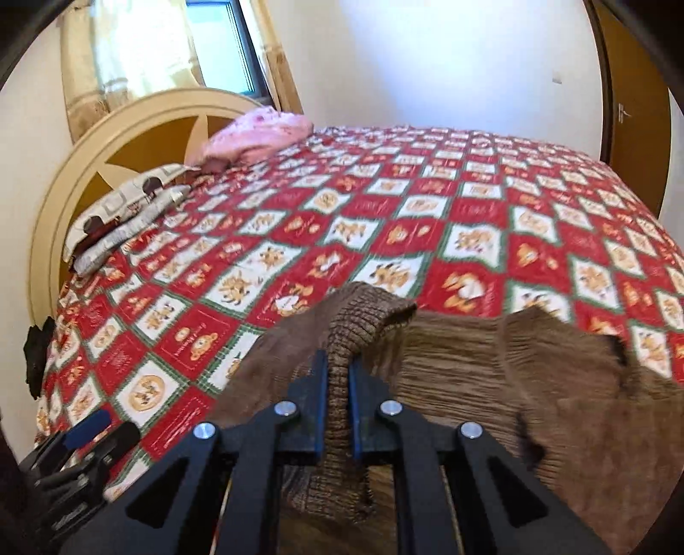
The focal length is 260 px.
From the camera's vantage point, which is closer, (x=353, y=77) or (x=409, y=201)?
(x=409, y=201)

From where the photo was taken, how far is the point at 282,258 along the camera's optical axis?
0.336 m

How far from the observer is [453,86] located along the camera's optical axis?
3.951 ft

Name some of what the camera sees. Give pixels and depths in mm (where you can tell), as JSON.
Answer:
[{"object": "bed", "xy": [385, 205], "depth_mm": 385}, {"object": "curtained window", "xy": [222, 47]}]

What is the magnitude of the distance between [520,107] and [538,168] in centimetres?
127.9

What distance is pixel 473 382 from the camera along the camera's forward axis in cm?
15.3

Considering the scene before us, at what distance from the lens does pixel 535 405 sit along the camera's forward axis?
4.80 inches

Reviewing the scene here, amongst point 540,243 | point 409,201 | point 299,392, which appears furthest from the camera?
point 409,201

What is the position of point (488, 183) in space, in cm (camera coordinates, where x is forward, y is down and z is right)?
(40.5, -20.1, 29.0)

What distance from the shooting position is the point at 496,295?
0.216 m

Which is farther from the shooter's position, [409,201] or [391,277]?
[409,201]

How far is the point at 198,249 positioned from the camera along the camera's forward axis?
1.353 ft

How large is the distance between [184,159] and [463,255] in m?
1.305

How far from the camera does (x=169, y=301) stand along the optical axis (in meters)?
0.311

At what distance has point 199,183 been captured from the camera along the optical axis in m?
0.855

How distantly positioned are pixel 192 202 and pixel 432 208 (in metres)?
0.662

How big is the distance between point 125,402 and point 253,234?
31.6cm

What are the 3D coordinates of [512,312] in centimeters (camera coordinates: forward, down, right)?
(19.7, 2.1, 16.1)
